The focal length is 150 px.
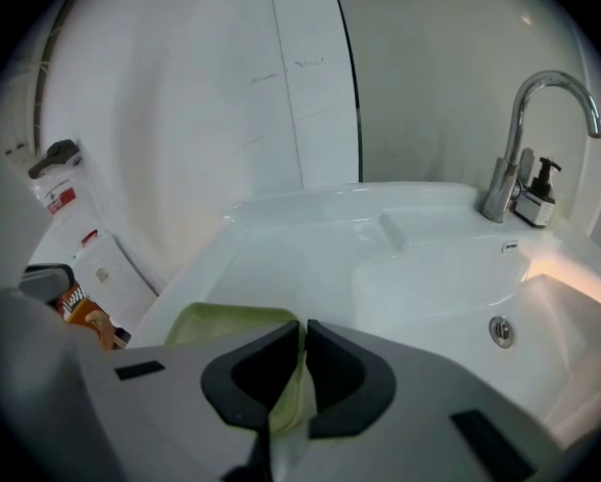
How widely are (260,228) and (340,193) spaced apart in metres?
0.150

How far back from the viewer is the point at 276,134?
8.68 inches

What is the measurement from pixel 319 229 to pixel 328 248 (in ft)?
0.145

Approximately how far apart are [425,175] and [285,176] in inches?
14.37

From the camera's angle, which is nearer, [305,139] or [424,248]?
[424,248]

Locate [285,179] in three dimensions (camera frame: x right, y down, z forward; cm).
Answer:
(-2.6, -10.8, 26.1)

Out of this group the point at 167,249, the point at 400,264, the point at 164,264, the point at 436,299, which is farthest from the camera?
the point at 164,264

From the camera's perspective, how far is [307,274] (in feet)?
0.573

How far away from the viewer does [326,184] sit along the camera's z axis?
0.831 feet

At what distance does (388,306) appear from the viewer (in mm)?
131

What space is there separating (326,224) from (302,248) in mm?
62

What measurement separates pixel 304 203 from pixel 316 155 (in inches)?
3.17

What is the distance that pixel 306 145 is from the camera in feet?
0.733

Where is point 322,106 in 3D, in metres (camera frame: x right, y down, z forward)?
(0.030, -0.198, 0.186)

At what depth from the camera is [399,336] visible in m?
0.107

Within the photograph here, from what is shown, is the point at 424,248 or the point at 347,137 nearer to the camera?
the point at 424,248

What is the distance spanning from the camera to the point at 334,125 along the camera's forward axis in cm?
19.8

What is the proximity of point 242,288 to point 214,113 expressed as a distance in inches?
11.61

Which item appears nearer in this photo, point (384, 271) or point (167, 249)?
point (384, 271)

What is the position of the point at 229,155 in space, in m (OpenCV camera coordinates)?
(-0.130, -0.157, 0.250)

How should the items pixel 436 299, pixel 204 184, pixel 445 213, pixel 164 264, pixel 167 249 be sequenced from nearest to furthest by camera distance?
pixel 436 299
pixel 445 213
pixel 204 184
pixel 167 249
pixel 164 264

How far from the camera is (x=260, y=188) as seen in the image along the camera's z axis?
27.8cm

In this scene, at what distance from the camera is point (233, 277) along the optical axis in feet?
0.608
